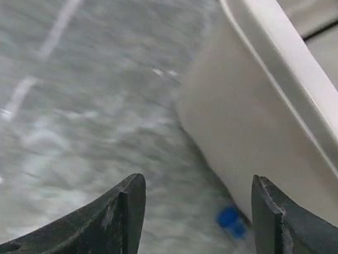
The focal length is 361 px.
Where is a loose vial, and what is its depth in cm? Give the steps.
Pixel: (232, 222)
Endpoints: (224, 209), (238, 238)
Size in the image = sqrt((238 - 224)^2 + (238 - 209)^2) = 32 px
Physical size: about 2.1 cm
Depth = focal length * physical size / size in the image = 361 * 2.1 / 32 = 23.7 cm
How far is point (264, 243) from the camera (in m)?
0.10
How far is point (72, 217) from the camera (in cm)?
10.0
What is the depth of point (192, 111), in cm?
21.0
